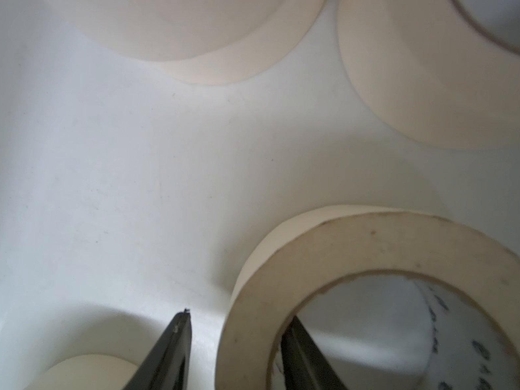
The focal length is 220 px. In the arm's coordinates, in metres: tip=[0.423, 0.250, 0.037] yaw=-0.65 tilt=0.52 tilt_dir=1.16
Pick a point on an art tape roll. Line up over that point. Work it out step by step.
Art tape roll: at (488, 299)
Where the gripper would land: (233, 324)
Error right in the image ≈ 0.083 m
Error up in the image ≈ 0.020 m
Image right, in the arm's axes = (cos(yaw), sin(yaw)) = (cos(-0.65), sin(-0.65)) = (0.796, -0.605)
Image up, in the arm's axes = (-sin(yaw), cos(yaw)) = (0.605, 0.796)
Move = error right · image right + error up · image up = 0.083 · (0.796, -0.605) + 0.020 · (0.605, 0.796) = (0.078, -0.034) m
Goal = tip + move = (0.423, 0.250) + (0.078, -0.034) = (0.501, 0.216) m
Length of the move = √(0.078² + (-0.034)²) = 0.085 m
Already lined up (within 0.02 m)? 0.085 ≥ 0.02, so no
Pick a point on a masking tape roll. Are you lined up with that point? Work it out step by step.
Masking tape roll: at (228, 65)
Where the gripper would land: (233, 324)
Error right in the image ≈ -0.002 m
Error up in the image ≈ 0.104 m
Image right, in the arm's axes = (cos(yaw), sin(yaw)) = (cos(-0.65), sin(-0.65)) = (0.796, -0.605)
Image up, in the arm's axes = (-sin(yaw), cos(yaw)) = (0.605, 0.796)
Move = error right · image right + error up · image up = -0.002 · (0.796, -0.605) + 0.104 · (0.605, 0.796) = (0.061, 0.084) m
Goal = tip + move = (0.423, 0.250) + (0.061, 0.084) = (0.484, 0.334) m
Length of the move = √(0.061² + 0.084²) = 0.104 m
Lined up (within 0.02 m)? 0.104 ≥ 0.02, so no
